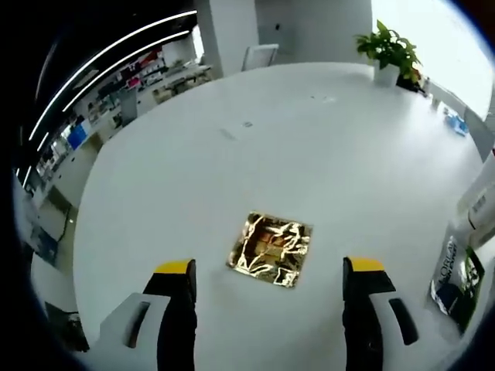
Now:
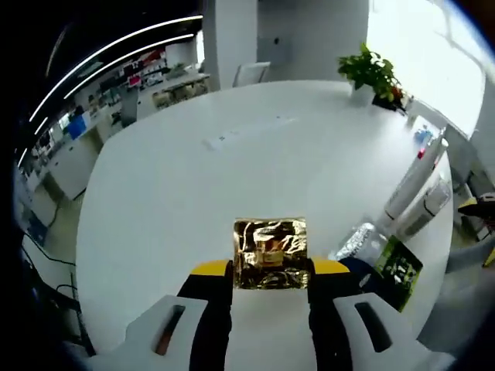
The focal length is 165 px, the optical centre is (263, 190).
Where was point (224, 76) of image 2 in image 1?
[227, 67]
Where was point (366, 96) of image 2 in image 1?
[390, 77]
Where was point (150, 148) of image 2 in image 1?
[147, 147]
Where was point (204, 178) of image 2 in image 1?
[233, 188]
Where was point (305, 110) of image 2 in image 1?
[339, 90]
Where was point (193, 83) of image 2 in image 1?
[195, 78]
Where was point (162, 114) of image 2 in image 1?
[166, 106]
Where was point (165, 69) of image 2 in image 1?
[163, 68]
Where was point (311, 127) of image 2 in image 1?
[356, 109]
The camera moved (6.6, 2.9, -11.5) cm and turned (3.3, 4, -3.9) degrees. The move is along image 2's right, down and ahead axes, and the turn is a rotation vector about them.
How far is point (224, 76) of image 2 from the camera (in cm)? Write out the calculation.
Same point in image 1: (227, 67)
Lens distortion: too large to triangulate
Depth by eye ≈ 196.0 cm
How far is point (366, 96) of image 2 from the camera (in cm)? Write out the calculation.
Same point in image 1: (390, 77)
Lens distortion: too large to triangulate
Depth by eye ≈ 65.2 cm
